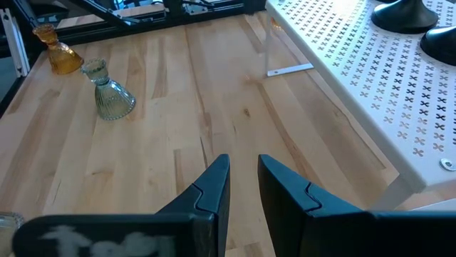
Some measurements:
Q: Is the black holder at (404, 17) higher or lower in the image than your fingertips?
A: higher
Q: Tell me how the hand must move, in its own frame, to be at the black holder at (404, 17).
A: 19.5 centimetres to the right; 8.2 centimetres up; 19.9 centimetres forward
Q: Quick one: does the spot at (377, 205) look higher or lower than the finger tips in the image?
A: lower
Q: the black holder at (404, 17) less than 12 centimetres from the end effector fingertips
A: no
